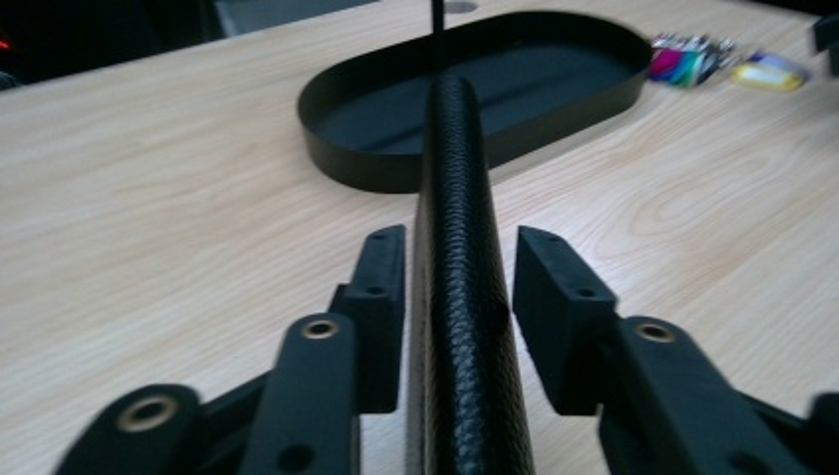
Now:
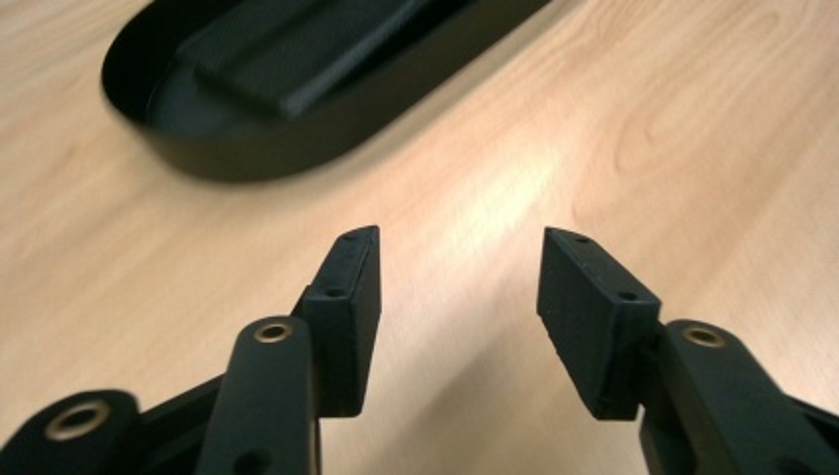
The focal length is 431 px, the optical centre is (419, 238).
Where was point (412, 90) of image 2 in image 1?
[498, 154]
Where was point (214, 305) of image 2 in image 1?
[342, 256]
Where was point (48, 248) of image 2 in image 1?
[233, 201]
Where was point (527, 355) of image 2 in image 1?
hidden
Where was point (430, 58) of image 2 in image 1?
[515, 136]
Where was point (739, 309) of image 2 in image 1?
[695, 328]
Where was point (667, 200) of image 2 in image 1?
[661, 257]
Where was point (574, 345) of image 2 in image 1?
on the gripper
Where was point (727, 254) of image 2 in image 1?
[695, 296]
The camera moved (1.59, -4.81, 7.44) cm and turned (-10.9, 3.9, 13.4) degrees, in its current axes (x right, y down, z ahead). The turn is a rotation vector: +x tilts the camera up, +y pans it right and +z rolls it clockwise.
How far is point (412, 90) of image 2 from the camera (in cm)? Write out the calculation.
In image 1: (498, 154)
Lens distortion: small
With the camera's turn undone = (498, 154) rotated by (10.9, -3.9, -13.4) degrees = (440, 53)
Parallax in y = 53 - 90 = -37 px
Pixels from centre = 53 - 238 = -185 px
Depth = (focal length · move down - pixels from centre · move ahead) / parallax = (431 · (-4.81) - (-185) · 7.44) / (-37) = (-2073.11 - (-1376.4)) / (-37) = -696.71 / (-37) = 18.8 cm
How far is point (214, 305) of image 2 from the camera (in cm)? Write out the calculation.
In image 1: (342, 256)
Lens distortion: small
With the camera's turn undone = (342, 256) rotated by (10.9, -3.9, -13.4) degrees = (308, 195)
Parallax in y = 195 - 305 = -110 px
Pixels from centre = 195 - 238 = -43 px
Depth = (focal length · move down - pixels from centre · move ahead) / parallax = (431 · (-4.81) - (-43) · 7.44) / (-110) = (-2073.11 - (-319.92)) / (-110) = -1753.19 / (-110) = 15.9 cm
